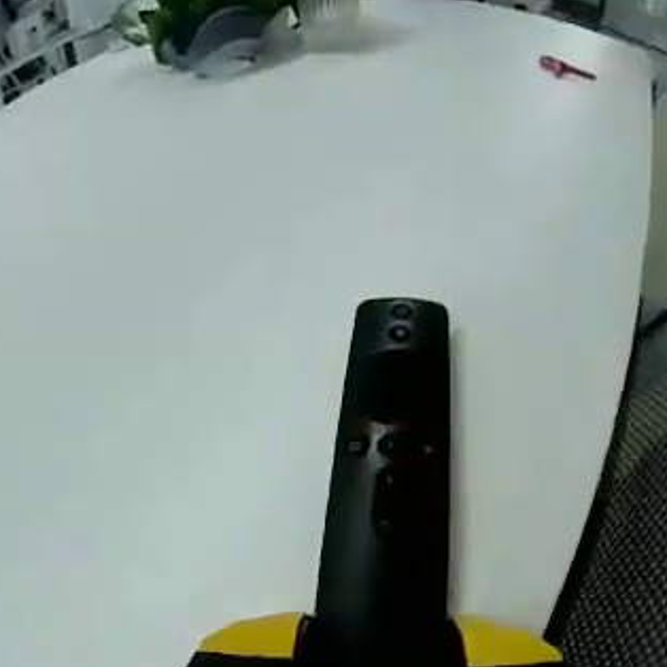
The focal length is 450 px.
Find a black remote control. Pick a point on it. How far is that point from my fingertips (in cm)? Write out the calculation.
Where the fingertips would meet: pixel (374, 566), depth ~ 12.4 cm
Black remote control: pixel (374, 642), depth ~ 10.4 cm
Ahead = object depth - fingertip depth = 10.4 - 12.4 = -2.0 cm
Right of the fingertips ~ 0.0 cm
Down from the fingertips ~ 1.4 cm
Distance = sqrt(ahead**2 + right**2 + down**2) = sqrt((-2.0)**2 + 0.0**2 + 1.4**2) = 2.4 cm
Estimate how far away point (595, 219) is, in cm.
24.8
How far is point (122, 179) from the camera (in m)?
0.270
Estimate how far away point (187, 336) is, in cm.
18.5
